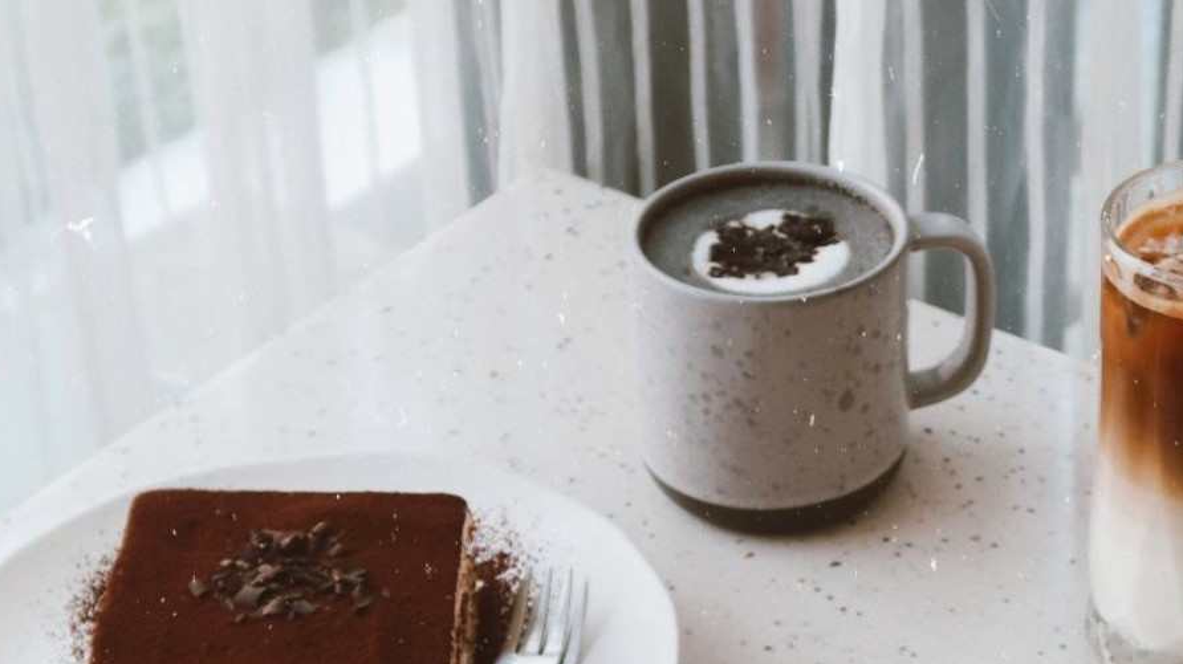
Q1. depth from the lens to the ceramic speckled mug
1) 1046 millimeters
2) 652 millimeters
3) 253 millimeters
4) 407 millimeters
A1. 1

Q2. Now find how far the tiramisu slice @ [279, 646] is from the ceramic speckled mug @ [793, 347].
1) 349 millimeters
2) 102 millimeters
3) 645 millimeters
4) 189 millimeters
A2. 4

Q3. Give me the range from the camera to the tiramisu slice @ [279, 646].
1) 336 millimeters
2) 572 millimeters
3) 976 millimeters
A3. 3

